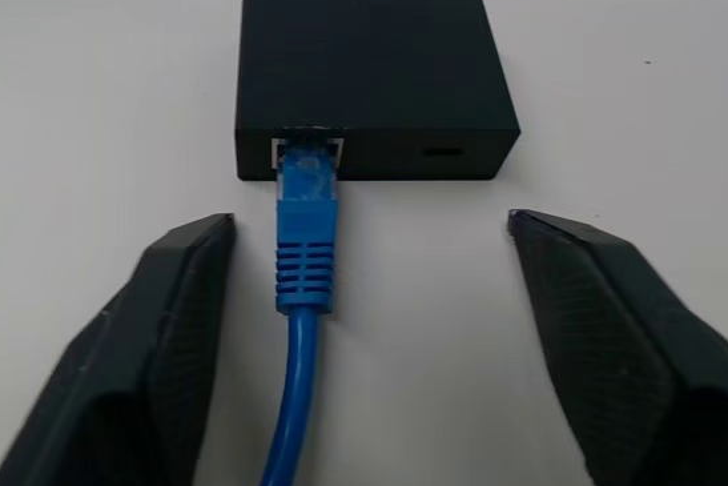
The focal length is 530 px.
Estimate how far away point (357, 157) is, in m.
0.109
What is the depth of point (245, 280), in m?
0.104
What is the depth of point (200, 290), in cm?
7.8
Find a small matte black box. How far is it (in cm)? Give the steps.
Pixel: (385, 65)
Opposite edges: (238, 77), (503, 77)
Span in the image = 503 - 238 = 265 px
Physical span ≈ 5.5 cm
Depth = focal length × physical span / span in the image = 530 × 5.5 / 265 = 11.0 cm
